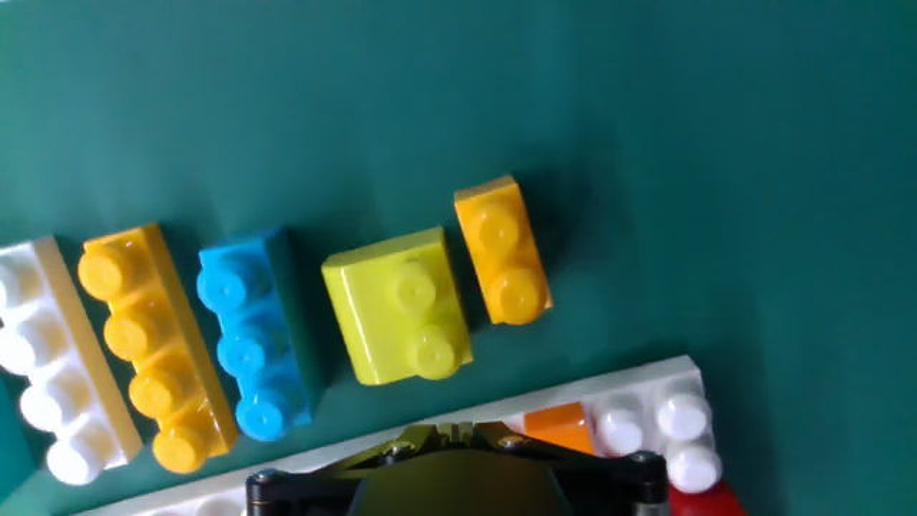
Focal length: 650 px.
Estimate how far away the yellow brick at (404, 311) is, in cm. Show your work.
Physical size ≈ 6.3 cm
Edge pixels: (340, 328), (459, 298)
Size in pixels = sqrt((459 - 340)^2 + (328 - 298)^2) = 123 px
Distance from the camera = focal length * physical size / size in pixels = 650 * 6.3 / 123 = 33.3 cm
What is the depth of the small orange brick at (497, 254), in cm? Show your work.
Physical size ≈ 3.0 cm
Edge pixels: (474, 262), (535, 243)
Size in pixels = sqrt((535 - 474)^2 + (262 - 243)^2) = 64 px
Distance from the camera = focal length * physical size / size in pixels = 650 * 3.0 / 64 = 30.5 cm
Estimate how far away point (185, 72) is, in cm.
32.8
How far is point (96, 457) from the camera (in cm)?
33.8
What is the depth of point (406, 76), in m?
0.33
